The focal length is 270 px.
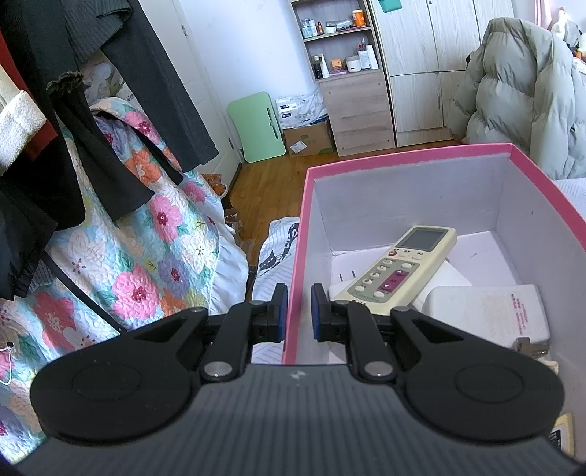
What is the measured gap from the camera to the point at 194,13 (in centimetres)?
152.9

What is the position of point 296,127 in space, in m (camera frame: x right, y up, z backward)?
(0.024, 0.776, -1.999)

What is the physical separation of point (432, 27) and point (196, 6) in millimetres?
1735

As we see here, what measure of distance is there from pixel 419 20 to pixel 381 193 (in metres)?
1.753

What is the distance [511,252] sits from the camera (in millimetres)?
213

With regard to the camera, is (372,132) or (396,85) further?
(372,132)

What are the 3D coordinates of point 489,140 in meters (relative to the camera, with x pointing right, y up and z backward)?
(0.704, 0.313, -0.749)

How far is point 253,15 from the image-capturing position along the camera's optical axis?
5.073 feet

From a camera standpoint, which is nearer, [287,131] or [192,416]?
[192,416]

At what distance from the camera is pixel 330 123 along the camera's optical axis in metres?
1.842

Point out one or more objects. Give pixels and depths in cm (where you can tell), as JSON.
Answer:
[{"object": "metal key", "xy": [530, 346]}, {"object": "cream remote control", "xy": [403, 269], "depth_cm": 20.2}, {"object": "floral quilt", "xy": [139, 264], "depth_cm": 65.4}, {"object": "white rectangular block", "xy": [487, 314], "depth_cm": 15.2}, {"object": "pink box", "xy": [403, 161], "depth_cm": 21.2}]

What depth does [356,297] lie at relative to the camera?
0.193 m

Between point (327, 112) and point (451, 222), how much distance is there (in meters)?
1.890

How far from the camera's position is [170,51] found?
1.428m

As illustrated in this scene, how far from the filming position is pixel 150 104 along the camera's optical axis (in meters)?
0.693

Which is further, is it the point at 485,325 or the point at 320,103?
the point at 320,103

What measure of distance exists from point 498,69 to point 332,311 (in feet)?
3.364

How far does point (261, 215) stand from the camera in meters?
1.702
